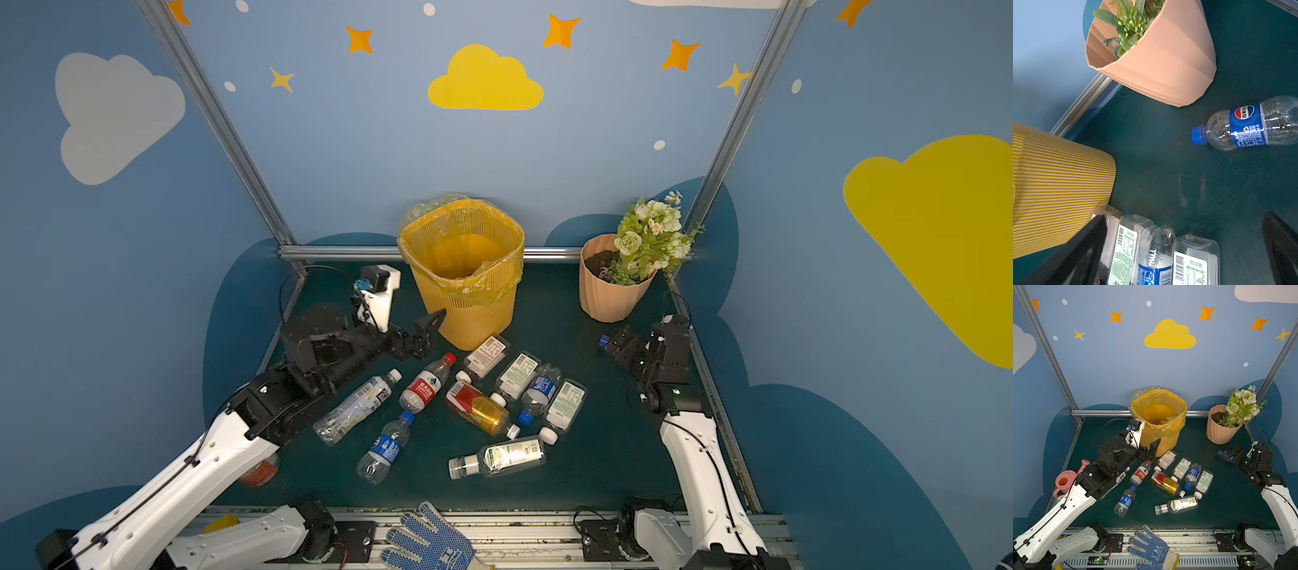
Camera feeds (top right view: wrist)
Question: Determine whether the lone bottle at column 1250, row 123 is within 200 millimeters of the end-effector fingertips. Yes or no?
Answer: Yes.

